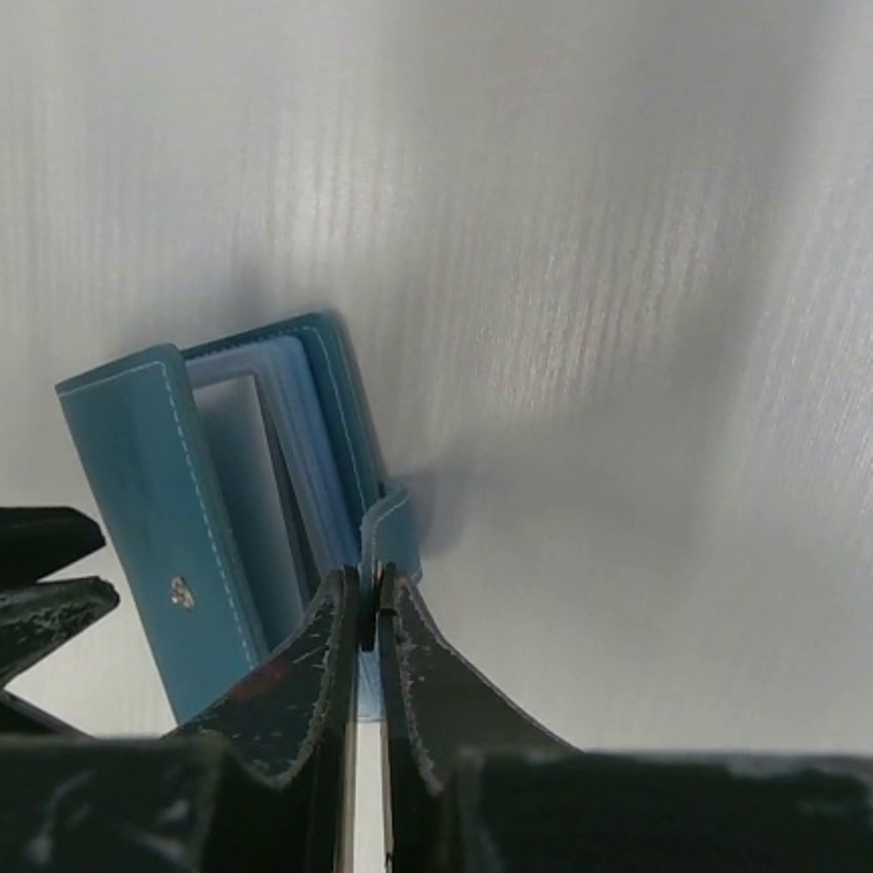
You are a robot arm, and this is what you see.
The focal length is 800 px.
Give the along-axis distance from the fingertip plane to the card holder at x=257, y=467. Round it. Approximately 3cm
aligned with the card holder within 1.2cm? Answer yes or no. No
